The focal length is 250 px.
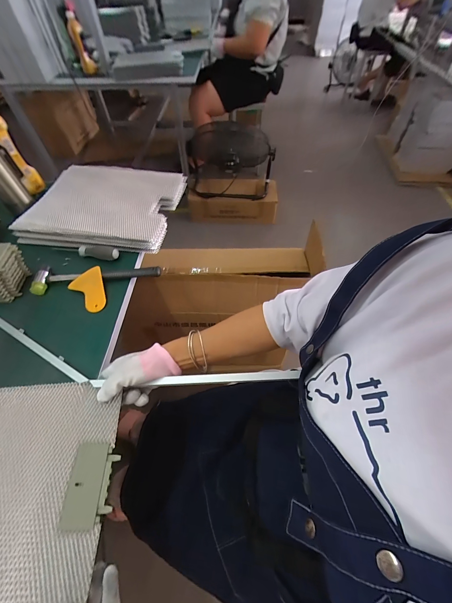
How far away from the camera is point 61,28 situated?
1.21 meters

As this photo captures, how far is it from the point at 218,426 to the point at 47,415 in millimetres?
272

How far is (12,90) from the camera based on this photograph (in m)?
1.33

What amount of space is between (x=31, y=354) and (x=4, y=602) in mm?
285

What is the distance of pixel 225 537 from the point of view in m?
0.39

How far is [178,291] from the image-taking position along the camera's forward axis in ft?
2.07

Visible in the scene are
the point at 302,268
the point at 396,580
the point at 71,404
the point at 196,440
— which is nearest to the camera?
the point at 396,580

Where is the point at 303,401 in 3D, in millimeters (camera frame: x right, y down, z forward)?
(82, 105, 266)

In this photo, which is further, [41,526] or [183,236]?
[183,236]

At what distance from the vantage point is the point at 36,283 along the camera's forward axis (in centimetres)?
48.9

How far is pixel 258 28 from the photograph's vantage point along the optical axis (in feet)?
4.46

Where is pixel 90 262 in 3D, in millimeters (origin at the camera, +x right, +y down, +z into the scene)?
(-293, -85, 545)

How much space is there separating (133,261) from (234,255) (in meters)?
0.33

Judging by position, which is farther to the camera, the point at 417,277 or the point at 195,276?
the point at 195,276

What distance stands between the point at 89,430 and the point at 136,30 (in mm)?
2418

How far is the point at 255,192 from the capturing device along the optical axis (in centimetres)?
183.9

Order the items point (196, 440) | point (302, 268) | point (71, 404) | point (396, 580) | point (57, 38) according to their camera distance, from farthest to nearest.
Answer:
point (57, 38) > point (302, 268) > point (196, 440) > point (71, 404) > point (396, 580)

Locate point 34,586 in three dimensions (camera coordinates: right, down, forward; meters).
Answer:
(-0.201, 0.298, 0.265)

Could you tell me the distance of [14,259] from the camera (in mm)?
487

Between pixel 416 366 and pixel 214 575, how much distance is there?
0.43 meters

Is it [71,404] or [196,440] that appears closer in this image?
[71,404]

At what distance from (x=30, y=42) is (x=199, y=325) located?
1534mm

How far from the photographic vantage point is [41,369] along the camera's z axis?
1.296 feet
